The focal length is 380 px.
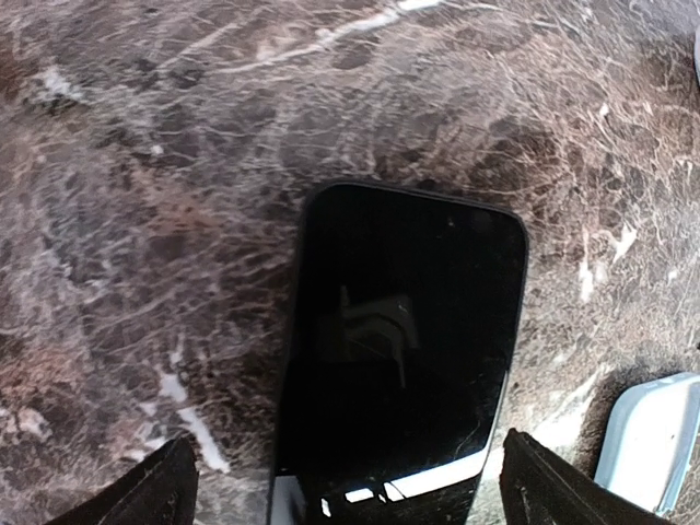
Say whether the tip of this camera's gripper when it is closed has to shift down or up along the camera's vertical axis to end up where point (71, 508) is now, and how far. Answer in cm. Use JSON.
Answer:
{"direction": "down", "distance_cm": 4.5}

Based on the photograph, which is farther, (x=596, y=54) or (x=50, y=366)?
(x=596, y=54)

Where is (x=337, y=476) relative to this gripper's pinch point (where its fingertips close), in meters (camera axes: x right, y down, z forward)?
(-0.004, 0.016, 0.018)

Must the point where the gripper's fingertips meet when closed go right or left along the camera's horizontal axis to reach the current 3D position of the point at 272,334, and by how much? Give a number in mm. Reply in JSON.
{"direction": "left", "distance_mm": 23}

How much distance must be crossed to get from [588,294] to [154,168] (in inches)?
6.33

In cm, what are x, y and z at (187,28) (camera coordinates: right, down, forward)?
(-5.4, -8.3, 10.8)

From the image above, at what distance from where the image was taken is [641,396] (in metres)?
0.113

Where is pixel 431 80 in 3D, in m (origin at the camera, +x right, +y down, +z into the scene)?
(0.031, -0.063, 0.116)

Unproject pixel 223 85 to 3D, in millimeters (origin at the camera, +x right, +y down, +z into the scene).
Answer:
(-38, -58, 109)

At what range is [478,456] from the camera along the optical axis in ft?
0.381

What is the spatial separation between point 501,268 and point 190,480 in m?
0.115

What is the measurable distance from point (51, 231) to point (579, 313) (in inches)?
7.61

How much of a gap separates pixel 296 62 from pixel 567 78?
0.109 m

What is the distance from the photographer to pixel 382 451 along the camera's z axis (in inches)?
4.38

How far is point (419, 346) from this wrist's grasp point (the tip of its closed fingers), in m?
0.041

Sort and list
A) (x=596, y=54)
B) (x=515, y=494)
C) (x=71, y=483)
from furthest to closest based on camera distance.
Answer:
1. (x=596, y=54)
2. (x=71, y=483)
3. (x=515, y=494)

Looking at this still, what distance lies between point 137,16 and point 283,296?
0.119 meters

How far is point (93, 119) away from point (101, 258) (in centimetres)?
4.9

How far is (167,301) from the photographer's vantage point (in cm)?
10.8

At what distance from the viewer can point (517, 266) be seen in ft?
0.381

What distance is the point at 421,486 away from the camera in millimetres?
113

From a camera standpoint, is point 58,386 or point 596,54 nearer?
point 58,386

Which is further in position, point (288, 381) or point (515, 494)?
point (288, 381)

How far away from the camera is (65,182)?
4.08 inches

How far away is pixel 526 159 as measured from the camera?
0.392 ft

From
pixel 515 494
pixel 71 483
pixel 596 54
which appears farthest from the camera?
pixel 596 54

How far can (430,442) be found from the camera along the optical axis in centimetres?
11.2
